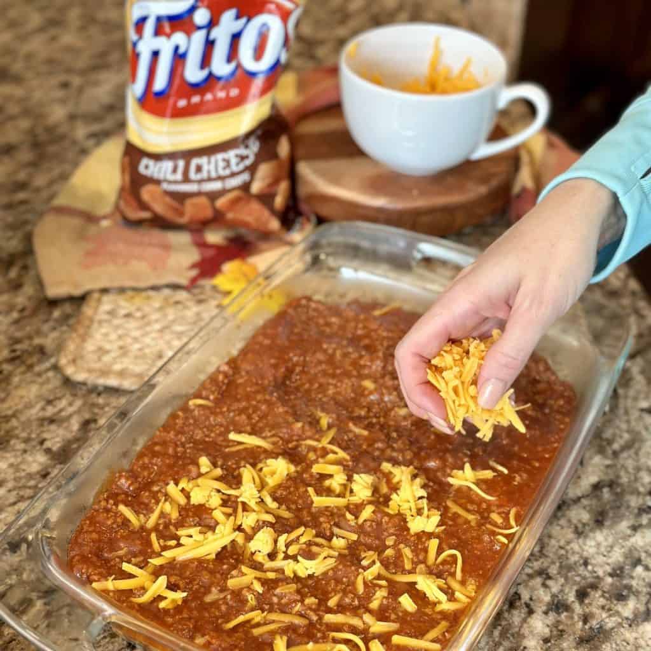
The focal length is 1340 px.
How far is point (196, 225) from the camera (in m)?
1.04
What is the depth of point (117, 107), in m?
1.22
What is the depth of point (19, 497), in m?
0.86
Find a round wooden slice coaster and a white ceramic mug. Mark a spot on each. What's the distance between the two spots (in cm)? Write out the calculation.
Round wooden slice coaster: pixel (388, 190), depth ≈ 103.9 cm
White ceramic mug: pixel (429, 114), depth ≈ 99.2 cm
Gap in the image plane ≈ 5.8 cm
Depth gap = 103.9 − 99.2 = 4.7 cm
Total distance = √(gap in the image plane² + depth gap²) = √(5.8² + 4.7²) = 7.5 cm
